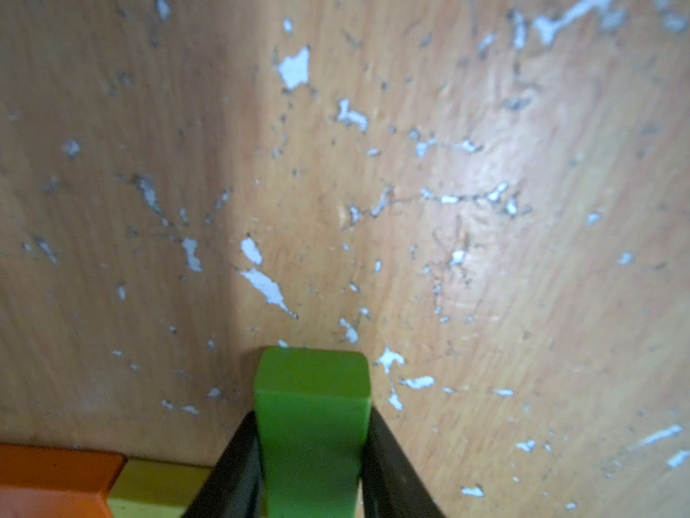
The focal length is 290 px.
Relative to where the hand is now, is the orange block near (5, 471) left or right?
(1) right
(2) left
(2) left
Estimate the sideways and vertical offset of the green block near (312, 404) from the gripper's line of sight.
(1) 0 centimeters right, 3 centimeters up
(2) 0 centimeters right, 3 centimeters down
(1) 0 centimeters right, 3 centimeters up
